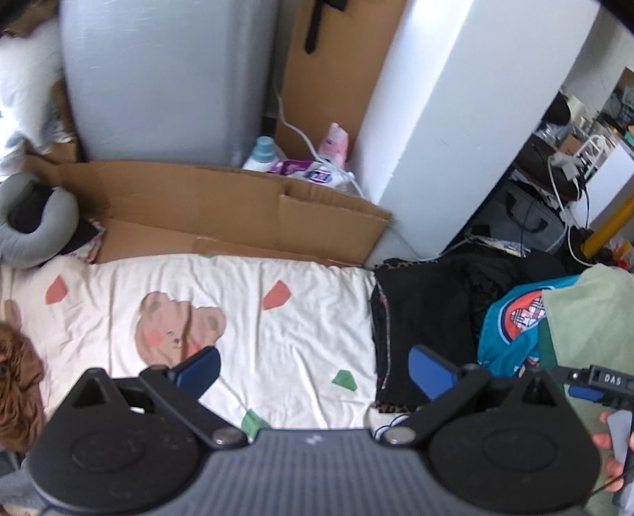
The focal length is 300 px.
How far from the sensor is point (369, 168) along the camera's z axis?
63.8cm

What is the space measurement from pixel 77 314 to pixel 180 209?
1.116ft

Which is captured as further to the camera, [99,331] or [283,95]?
[283,95]

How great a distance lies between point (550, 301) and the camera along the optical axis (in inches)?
17.64

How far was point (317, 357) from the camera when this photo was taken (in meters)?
0.578

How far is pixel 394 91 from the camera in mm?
506

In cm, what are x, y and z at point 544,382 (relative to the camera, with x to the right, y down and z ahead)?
(7.5, 3.4, 7.1)

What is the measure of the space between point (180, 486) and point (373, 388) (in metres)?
0.570

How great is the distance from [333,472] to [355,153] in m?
0.805

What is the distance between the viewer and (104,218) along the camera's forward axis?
64.6 cm

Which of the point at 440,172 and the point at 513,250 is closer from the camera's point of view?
the point at 440,172

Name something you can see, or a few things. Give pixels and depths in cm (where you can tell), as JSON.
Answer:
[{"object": "cream bear-print sheet", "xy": [246, 310], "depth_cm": 59.6}, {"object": "white cabinet", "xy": [468, 103], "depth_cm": 38.2}, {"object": "folded black garment", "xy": [424, 318], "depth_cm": 58.4}, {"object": "dark bag", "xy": [531, 222], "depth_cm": 74.5}, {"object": "grey neck pillow", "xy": [36, 222]}, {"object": "blue printed garment", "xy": [511, 330], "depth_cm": 54.8}]

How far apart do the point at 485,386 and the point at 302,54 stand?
735 mm

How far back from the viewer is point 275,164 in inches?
23.18

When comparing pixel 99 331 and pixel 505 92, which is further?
pixel 99 331

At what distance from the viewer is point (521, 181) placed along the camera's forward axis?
0.741m

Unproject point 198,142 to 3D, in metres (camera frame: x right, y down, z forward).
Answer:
(-0.243, -0.284, 0.532)

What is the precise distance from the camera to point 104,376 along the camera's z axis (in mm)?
77
